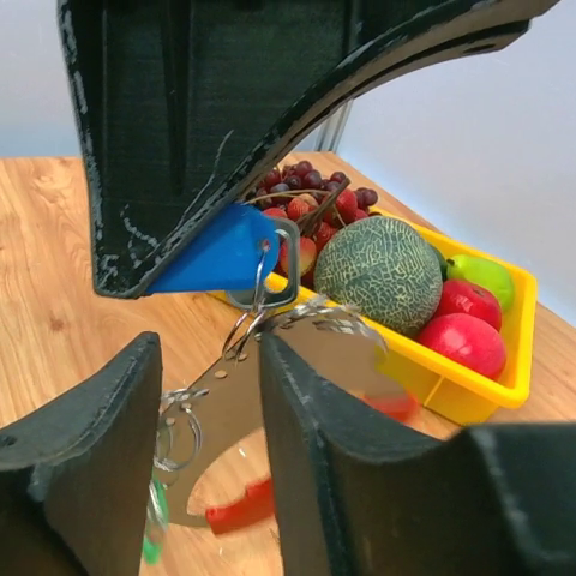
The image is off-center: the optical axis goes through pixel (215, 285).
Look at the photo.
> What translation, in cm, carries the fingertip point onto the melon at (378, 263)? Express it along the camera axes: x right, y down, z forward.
(14.8, -3.7, 30.0)
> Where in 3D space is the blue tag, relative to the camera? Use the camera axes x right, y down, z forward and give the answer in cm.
(0.0, -0.5, 13.2)
